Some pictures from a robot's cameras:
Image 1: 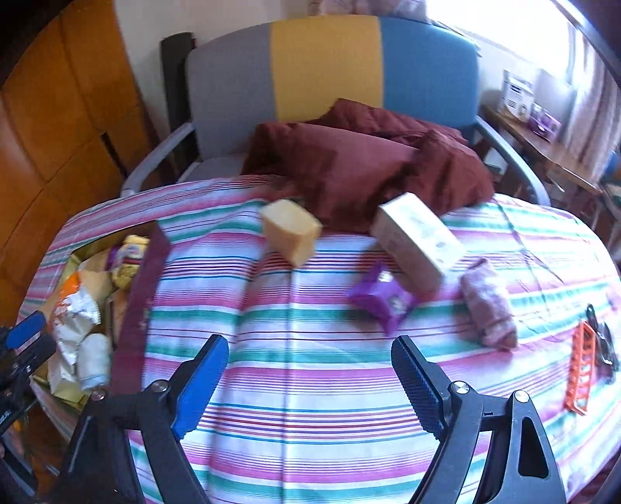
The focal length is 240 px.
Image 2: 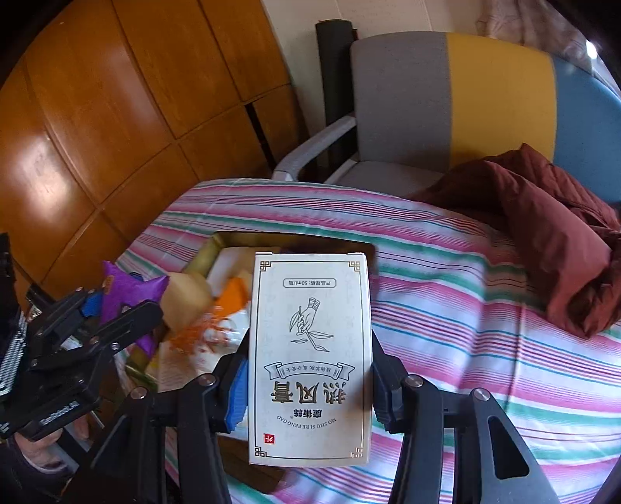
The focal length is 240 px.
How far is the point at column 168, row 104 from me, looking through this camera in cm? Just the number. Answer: 63.0
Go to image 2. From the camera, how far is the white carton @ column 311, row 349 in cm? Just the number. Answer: 9.4
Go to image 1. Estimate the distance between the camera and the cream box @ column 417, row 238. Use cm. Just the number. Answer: 22.5
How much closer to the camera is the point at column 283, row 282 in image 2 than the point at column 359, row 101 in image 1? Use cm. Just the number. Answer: 55.4
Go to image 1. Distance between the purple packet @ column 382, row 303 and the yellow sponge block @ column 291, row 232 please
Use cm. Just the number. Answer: 11.1
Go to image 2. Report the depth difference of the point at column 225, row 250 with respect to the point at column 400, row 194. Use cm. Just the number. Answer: -30.6
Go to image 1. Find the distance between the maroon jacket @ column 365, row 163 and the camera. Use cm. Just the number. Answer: 28.7
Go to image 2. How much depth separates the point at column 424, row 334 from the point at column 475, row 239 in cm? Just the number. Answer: 5.5
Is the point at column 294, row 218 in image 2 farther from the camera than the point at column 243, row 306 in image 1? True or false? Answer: True.
